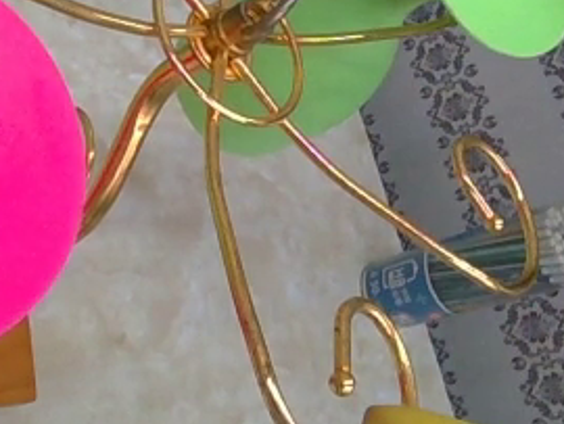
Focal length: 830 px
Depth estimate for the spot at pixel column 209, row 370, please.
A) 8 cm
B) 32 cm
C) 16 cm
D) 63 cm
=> D
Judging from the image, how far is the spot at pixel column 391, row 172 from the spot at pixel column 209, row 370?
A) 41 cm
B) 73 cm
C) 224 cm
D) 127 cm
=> A
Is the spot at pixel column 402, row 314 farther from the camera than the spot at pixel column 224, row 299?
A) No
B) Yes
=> B
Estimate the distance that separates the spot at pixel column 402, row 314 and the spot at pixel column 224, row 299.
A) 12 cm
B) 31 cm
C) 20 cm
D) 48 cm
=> C
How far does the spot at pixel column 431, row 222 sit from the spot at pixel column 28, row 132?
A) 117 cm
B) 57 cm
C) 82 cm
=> C
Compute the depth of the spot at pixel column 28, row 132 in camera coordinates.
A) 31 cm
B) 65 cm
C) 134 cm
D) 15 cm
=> D
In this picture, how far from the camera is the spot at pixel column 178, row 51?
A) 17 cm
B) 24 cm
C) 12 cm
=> B
